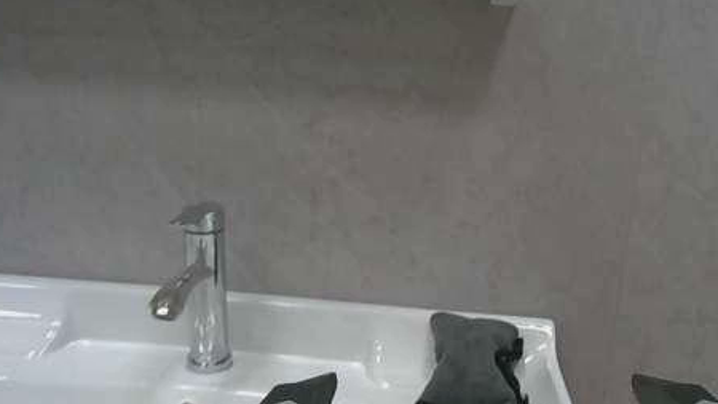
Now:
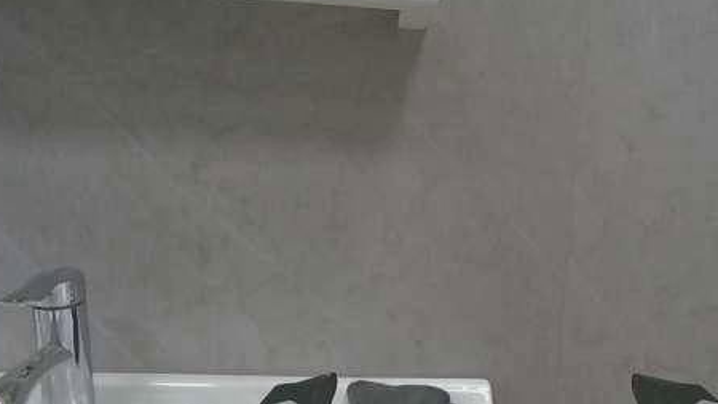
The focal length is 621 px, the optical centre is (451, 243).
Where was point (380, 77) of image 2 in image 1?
[472, 48]
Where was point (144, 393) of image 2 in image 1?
[263, 310]
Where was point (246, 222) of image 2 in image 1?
[352, 171]
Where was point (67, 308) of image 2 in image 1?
[211, 234]
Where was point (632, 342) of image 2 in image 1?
[686, 296]
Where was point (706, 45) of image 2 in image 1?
out of view
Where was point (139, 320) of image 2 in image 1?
[260, 249]
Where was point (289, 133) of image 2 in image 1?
[391, 95]
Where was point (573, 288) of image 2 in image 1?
[634, 244]
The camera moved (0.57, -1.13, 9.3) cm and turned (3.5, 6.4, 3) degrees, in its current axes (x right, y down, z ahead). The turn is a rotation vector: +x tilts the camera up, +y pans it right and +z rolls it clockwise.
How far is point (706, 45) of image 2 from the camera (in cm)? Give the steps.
Same point in image 1: out of view, so can't triangulate
Depth ≈ 64.3 cm
